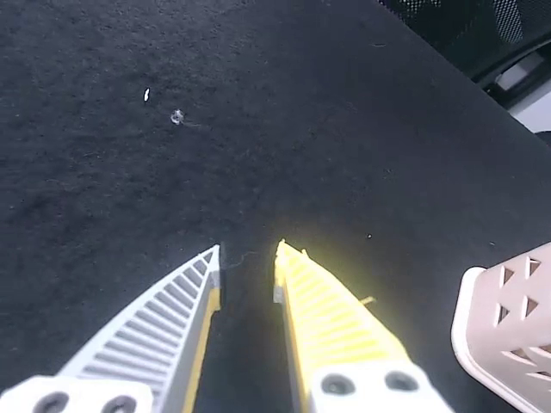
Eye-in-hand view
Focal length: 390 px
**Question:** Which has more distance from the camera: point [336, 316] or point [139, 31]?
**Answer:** point [139, 31]

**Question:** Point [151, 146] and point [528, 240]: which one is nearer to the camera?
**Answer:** point [151, 146]

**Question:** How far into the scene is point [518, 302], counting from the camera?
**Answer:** 200mm

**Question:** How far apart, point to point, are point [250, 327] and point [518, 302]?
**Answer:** 137mm

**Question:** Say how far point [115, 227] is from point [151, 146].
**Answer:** 48mm

